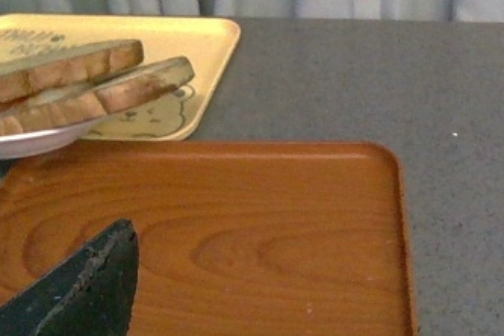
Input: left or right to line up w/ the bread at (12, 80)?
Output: left
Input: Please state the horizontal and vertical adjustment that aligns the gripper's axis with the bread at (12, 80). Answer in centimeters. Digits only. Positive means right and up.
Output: [-24.8, -13.7]
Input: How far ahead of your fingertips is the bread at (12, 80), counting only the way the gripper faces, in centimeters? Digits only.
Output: 31.4
